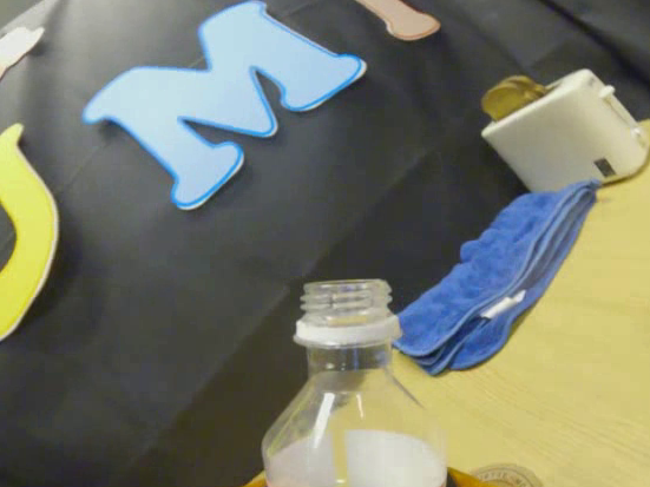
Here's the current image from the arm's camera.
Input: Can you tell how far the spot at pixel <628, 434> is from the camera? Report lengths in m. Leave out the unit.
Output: 0.159
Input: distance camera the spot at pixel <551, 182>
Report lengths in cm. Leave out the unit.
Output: 53.2
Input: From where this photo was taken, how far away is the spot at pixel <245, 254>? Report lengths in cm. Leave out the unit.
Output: 53.3
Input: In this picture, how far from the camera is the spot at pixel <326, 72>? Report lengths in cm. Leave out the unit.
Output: 57.0
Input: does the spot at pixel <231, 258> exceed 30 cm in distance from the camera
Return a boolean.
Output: true
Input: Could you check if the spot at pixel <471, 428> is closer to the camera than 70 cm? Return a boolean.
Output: true
